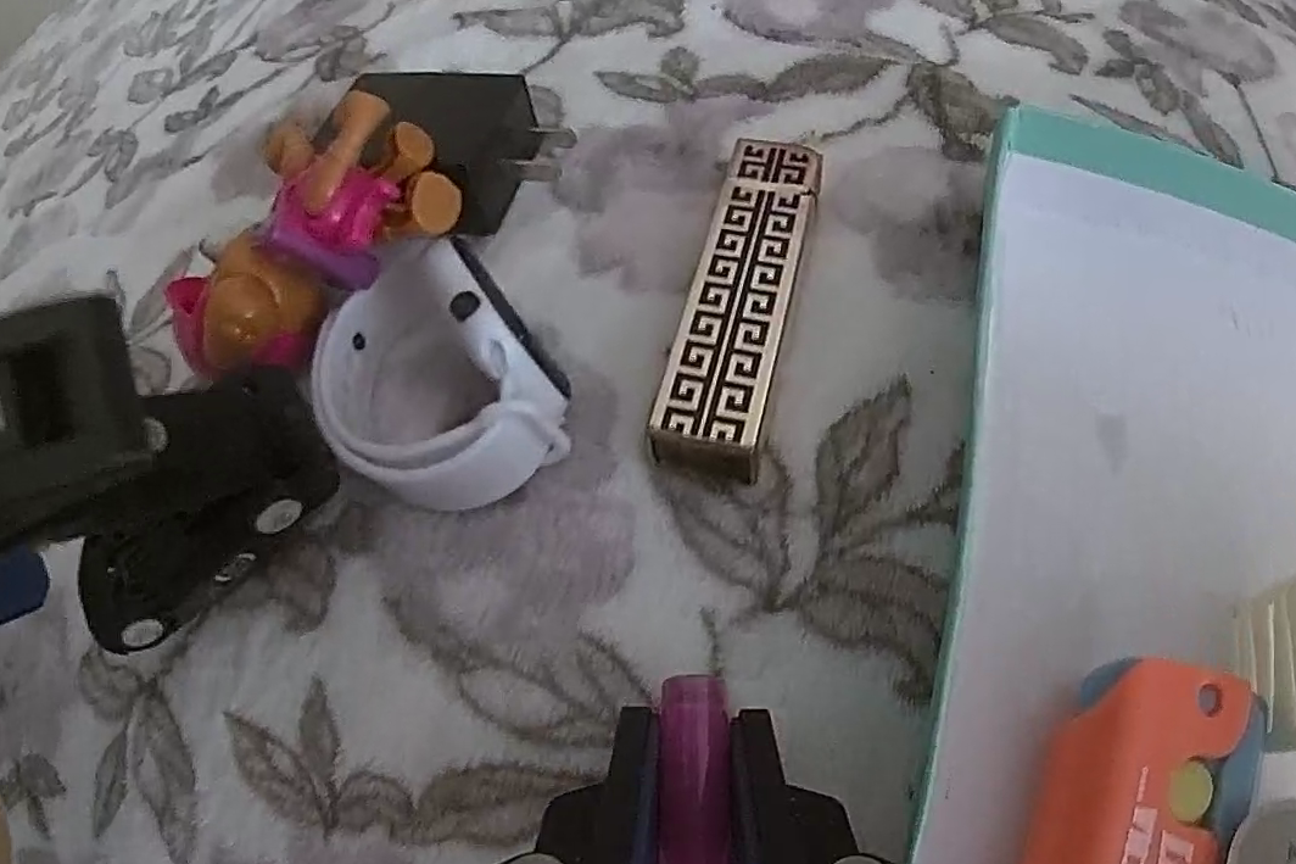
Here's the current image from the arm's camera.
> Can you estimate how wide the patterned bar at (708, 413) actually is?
roughly 2.0 cm
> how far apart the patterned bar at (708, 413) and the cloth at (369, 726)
Somewhere around 8.9 cm.
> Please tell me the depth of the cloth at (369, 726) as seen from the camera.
The camera is 13.5 cm from the cloth at (369, 726).
